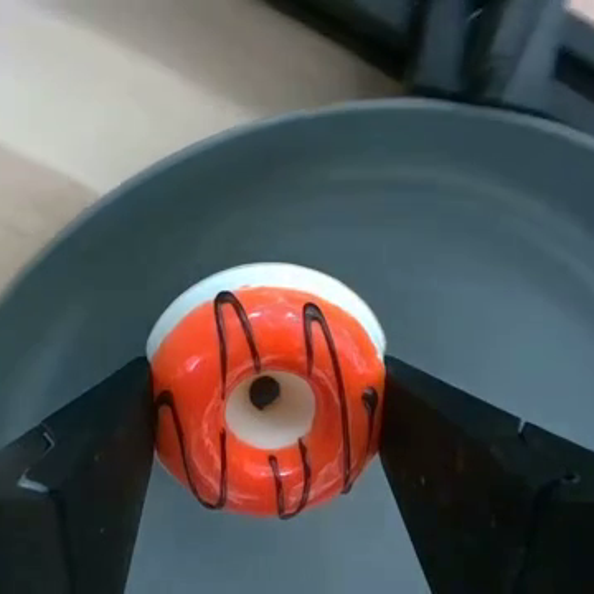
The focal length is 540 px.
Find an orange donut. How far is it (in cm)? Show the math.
Pixel: (268, 357)
Endpoints: (265, 264), (265, 513)
Apparent span = 513 - 264 = 249 px
Actual span ≈ 4.5 cm
Distance = focal length · actual span / apparent span = 540 · 4.5 / 249 = 9.8 cm
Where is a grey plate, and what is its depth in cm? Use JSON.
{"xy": [550, 278], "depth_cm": 12.2}
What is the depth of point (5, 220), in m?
0.119
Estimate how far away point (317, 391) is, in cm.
9.5
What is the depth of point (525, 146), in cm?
10.2
